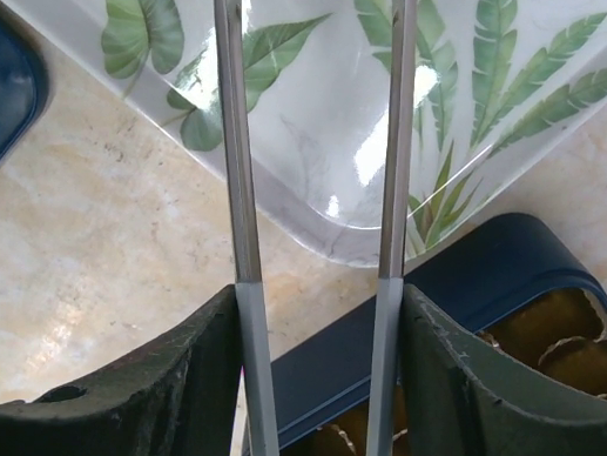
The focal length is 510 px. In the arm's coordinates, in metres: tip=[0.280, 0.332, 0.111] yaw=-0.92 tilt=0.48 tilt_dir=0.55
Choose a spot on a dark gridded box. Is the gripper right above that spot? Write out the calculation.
Dark gridded box: pixel (541, 314)
Where the gripper would land: (315, 193)
Error right in the picture ~ 0.095 m
Error up in the picture ~ -0.042 m
Picture right, in the arm's axes = (cos(yaw), sin(yaw)) = (cos(-0.92), sin(-0.92)) = (0.606, -0.796)
Picture up, in the arm's axes = (-sin(yaw), cos(yaw)) = (0.796, 0.606)
Move = error right * picture right + error up * picture up = 0.095 * (0.606, -0.796) + (-0.042) * (0.796, 0.606) = (0.024, -0.101) m
New position = tip + move = (0.280, 0.332) + (0.024, -0.101) = (0.304, 0.231) m
Length of the move = sqrt(0.024**2 + (-0.101)**2) = 0.104 m
Lined up (within 0.02 m)? 0.104 >= 0.02, so no
